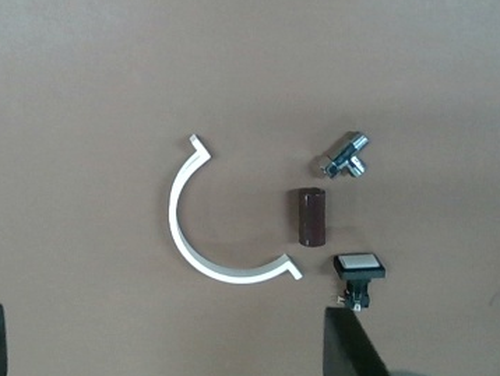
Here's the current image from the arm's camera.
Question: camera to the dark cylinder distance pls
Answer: I'd say 23.2 inches.

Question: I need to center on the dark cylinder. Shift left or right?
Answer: Right for the dark cylinder.

